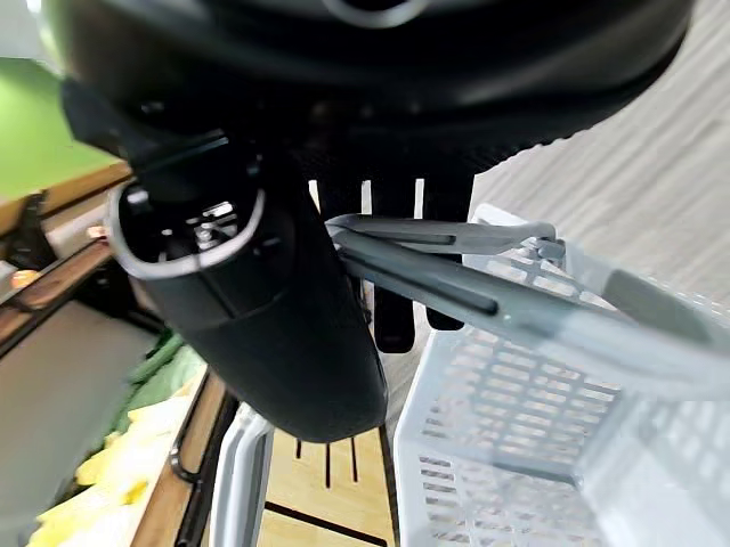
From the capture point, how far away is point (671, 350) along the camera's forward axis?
0.234 ft

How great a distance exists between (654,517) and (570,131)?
1.161 feet

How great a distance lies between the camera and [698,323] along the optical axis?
0.269ft

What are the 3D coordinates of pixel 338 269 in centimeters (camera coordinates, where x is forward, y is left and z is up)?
(7.1, 0.5, 0.3)

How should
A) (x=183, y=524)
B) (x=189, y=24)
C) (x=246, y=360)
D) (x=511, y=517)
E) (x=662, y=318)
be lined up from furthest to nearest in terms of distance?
(x=183, y=524)
(x=511, y=517)
(x=662, y=318)
(x=246, y=360)
(x=189, y=24)

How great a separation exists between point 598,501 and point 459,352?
196 millimetres

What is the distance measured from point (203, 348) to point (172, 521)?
0.66 m

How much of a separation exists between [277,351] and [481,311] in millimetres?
46

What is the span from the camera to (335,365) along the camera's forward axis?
7.5 cm

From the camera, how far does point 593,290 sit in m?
0.16

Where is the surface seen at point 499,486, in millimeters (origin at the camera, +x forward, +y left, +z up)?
(325, -127, -191)

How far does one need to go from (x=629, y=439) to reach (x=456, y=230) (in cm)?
32.6

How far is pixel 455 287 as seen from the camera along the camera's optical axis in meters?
0.08

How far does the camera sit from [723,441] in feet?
0.79

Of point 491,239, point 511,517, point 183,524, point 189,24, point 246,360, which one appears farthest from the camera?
point 183,524

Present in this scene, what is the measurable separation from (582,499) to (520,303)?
364 millimetres

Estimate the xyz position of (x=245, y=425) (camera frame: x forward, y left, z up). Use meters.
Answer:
(0.121, 0.042, -0.050)

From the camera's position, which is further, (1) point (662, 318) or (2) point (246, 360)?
(1) point (662, 318)

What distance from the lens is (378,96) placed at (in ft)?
0.18

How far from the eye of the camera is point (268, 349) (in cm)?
6.4

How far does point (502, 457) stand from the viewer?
345 mm

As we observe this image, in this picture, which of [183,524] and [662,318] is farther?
[183,524]

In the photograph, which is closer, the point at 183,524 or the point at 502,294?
the point at 502,294
